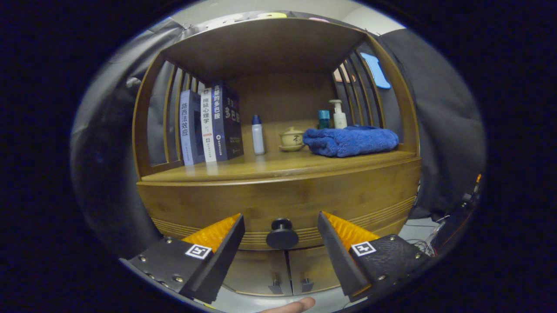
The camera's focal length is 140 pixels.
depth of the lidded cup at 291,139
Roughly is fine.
That's 16 in.
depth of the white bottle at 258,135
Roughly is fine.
That's 17 in.
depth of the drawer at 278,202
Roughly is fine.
That's 6 in.
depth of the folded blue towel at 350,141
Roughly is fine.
That's 8 in.
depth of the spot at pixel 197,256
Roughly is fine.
That's 2 in.
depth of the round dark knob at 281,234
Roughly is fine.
That's 6 in.
